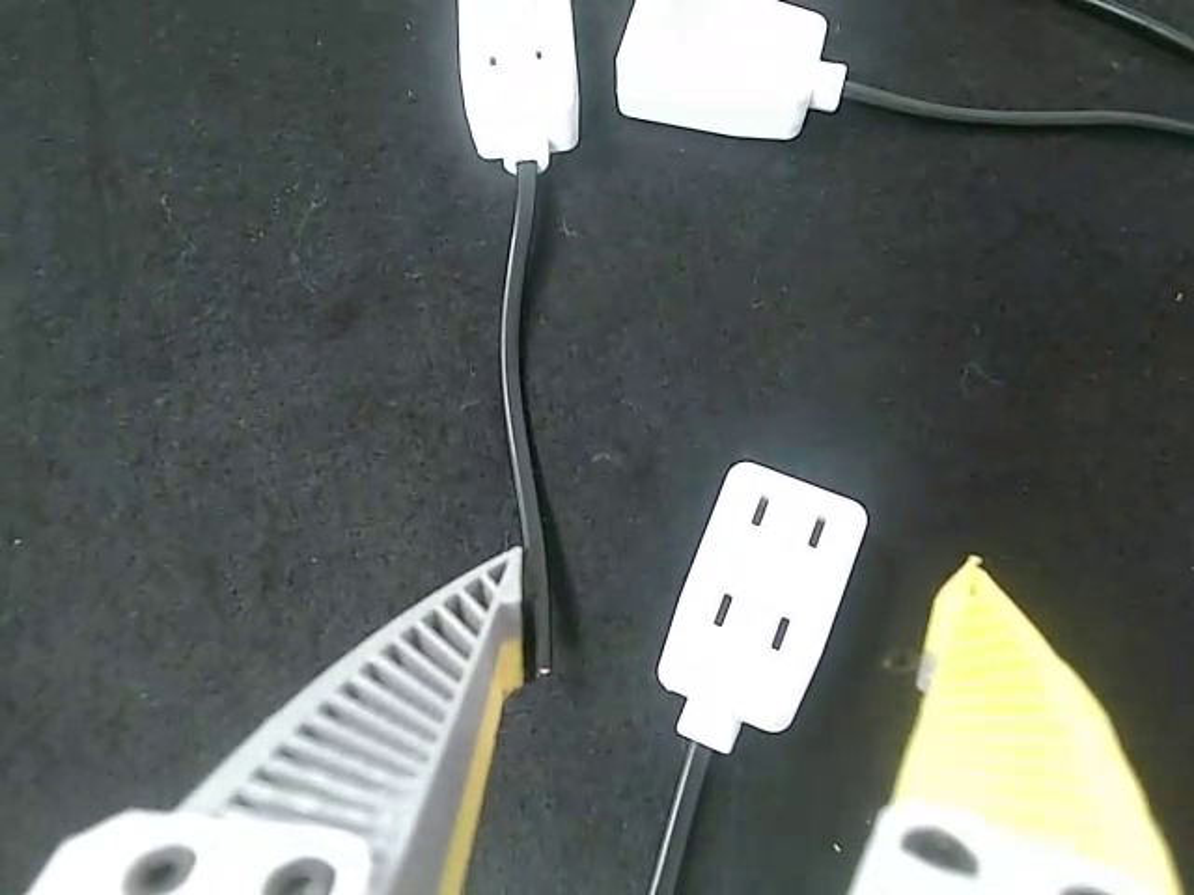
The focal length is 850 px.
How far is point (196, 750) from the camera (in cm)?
18.6
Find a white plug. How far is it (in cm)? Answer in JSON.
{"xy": [765, 586], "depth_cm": 16.6}
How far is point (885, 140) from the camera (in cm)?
21.5
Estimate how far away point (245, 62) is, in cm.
24.1
